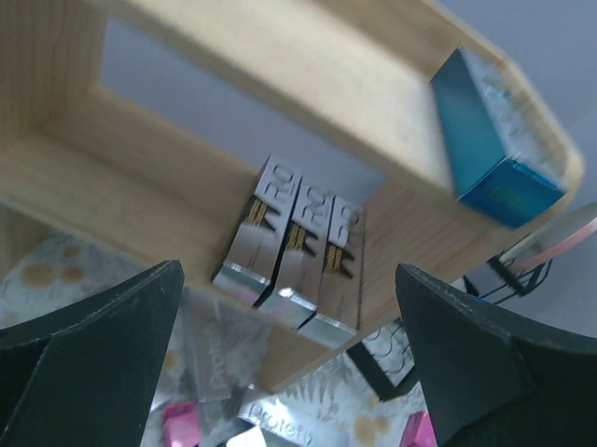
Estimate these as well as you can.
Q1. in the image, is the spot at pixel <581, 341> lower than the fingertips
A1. Yes.

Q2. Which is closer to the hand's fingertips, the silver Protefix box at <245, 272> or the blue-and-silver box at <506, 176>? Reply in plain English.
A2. For the silver Protefix box at <245, 272> versus the blue-and-silver box at <506, 176>, the item nearer the tool tip is the blue-and-silver box.

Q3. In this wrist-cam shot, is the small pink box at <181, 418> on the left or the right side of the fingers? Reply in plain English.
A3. To reach the small pink box at <181, 418>, the hand has to go left.

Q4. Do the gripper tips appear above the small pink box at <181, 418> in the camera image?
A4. Yes.

